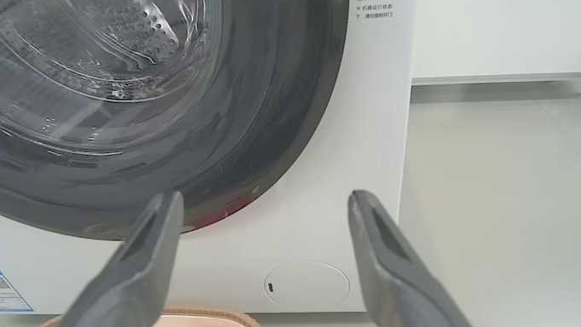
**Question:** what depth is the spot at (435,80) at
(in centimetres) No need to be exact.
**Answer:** About 108 centimetres.

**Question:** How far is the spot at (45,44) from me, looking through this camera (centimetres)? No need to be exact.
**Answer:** About 42 centimetres.

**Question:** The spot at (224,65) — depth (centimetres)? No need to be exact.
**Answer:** About 38 centimetres.

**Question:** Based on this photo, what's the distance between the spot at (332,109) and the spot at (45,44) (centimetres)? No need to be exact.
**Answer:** About 29 centimetres.

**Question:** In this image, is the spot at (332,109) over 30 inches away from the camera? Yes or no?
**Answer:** No.

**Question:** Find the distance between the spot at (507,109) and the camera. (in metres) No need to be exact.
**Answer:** About 1.09 metres.

